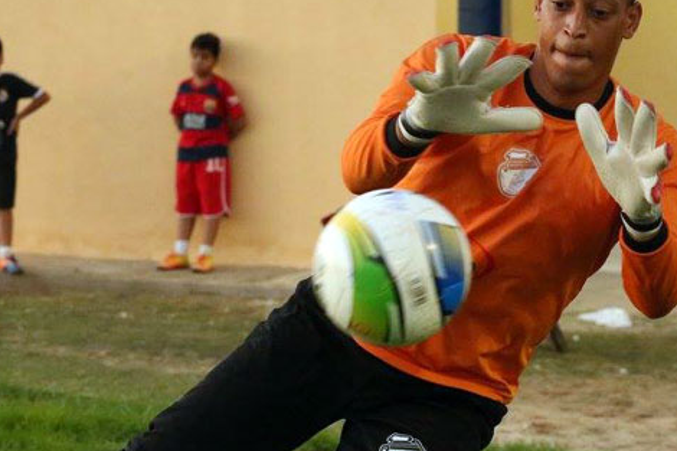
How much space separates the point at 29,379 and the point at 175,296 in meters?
3.92

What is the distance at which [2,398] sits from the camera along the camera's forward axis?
9807mm

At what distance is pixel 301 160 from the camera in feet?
51.1

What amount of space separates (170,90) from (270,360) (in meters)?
11.0

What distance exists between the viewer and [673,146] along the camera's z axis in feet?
16.7

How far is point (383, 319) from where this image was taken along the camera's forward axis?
15.0 ft

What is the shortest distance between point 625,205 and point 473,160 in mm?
540

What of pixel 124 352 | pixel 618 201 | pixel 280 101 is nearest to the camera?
pixel 618 201

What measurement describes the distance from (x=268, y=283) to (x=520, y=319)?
32.1 feet

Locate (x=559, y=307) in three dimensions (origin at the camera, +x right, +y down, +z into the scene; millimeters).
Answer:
(585, 218, 5207)

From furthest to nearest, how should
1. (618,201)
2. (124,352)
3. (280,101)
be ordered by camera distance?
(280,101), (124,352), (618,201)

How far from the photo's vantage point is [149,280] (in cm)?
1502

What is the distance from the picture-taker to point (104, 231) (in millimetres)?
16191

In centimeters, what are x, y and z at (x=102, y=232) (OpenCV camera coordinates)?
(-193, 6, 1619)

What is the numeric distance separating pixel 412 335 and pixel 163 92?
1153 centimetres

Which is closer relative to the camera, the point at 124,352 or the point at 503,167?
the point at 503,167

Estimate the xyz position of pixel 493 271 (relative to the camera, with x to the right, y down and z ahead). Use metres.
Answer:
(0.39, 0.12, 5.00)

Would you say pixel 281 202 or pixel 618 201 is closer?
pixel 618 201

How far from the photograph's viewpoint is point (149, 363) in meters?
11.7

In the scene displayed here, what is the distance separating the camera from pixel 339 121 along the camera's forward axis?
1541 centimetres

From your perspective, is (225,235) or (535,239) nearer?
(535,239)

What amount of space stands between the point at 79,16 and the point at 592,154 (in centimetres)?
1184

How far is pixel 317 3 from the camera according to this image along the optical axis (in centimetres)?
1544
